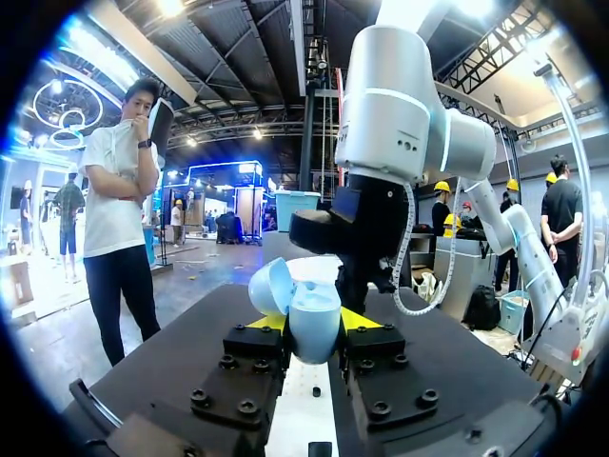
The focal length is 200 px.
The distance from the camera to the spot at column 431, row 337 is 0.327 meters.
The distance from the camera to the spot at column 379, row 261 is 0.200 meters.
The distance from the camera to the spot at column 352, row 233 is 0.185 meters.
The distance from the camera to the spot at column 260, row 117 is 5.318 meters.
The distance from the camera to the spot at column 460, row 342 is 0.283 meters.
